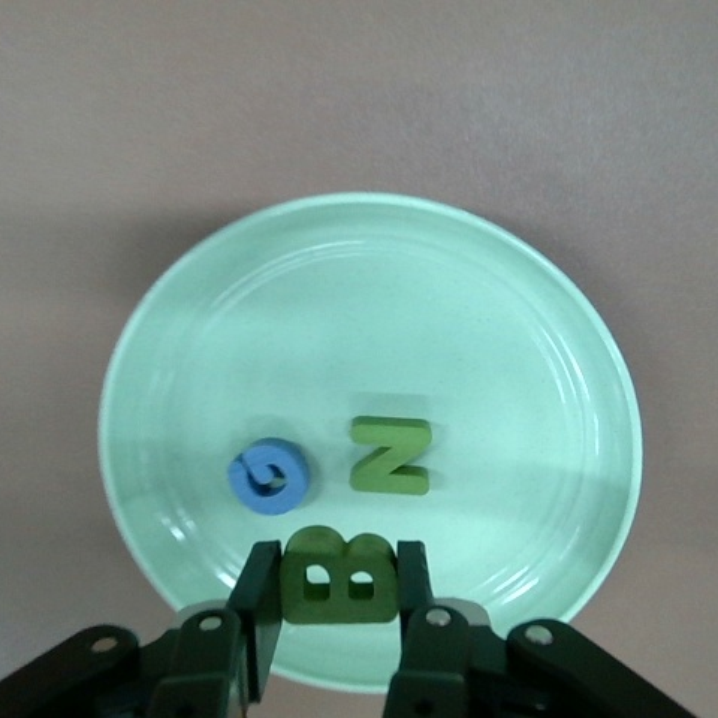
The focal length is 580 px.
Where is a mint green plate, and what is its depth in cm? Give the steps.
Position in the image: (328, 310)
Edge pixels: (105, 387), (639, 429)
Apparent size = √((639 − 105)² + (429 − 387)²) = 536 px
Actual size ≈ 18.9 cm
Distance from the camera = focal length × actual size ÷ apparent size = 580 × 18.9 ÷ 536 = 20.5 cm
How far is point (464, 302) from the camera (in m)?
0.213
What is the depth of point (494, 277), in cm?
20.6
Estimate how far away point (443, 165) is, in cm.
20.5
